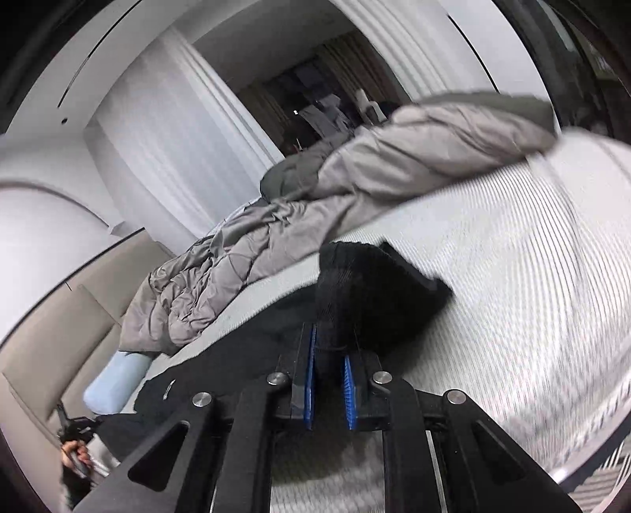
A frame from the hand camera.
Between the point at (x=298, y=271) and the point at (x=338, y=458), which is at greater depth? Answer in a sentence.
That's the point at (x=298, y=271).
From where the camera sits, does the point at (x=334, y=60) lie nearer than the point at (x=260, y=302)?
no
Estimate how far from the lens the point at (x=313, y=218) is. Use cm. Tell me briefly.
Around 68.9 centimetres.
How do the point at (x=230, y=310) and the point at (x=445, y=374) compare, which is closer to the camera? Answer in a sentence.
The point at (x=445, y=374) is nearer.
